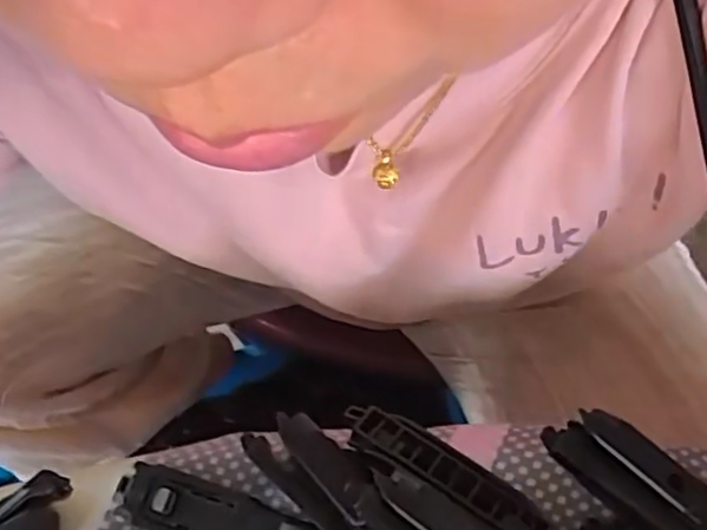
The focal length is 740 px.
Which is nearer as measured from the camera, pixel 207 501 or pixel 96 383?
pixel 207 501

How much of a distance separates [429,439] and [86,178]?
0.535 ft

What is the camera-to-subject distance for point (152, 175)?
0.30 m

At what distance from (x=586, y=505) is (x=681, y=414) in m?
0.10

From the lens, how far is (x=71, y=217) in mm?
427

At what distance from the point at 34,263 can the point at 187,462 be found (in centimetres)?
19.6

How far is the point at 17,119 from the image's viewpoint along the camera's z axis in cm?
25.2

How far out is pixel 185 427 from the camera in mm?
838

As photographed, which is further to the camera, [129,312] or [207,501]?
[129,312]

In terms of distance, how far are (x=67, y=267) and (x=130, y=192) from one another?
14.5 centimetres

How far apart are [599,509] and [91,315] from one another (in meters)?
0.31

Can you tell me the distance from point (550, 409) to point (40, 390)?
28.5 cm

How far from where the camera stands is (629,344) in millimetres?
369

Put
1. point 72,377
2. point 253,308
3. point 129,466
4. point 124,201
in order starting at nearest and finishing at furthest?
point 129,466 → point 124,201 → point 72,377 → point 253,308

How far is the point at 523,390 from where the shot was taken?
15.69 inches

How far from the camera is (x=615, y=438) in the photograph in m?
0.25

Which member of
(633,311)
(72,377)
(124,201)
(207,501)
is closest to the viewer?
(207,501)

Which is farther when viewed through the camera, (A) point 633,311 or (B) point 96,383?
(B) point 96,383

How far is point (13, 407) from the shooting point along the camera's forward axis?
40.7 centimetres

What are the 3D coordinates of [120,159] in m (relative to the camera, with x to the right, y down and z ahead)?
(-0.088, -0.040, 0.286)

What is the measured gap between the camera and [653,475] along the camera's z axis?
0.24m

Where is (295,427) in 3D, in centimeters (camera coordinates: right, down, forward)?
(-2.0, 5.6, 25.3)

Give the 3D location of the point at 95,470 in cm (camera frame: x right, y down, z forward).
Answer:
(-9.6, 7.6, 27.4)
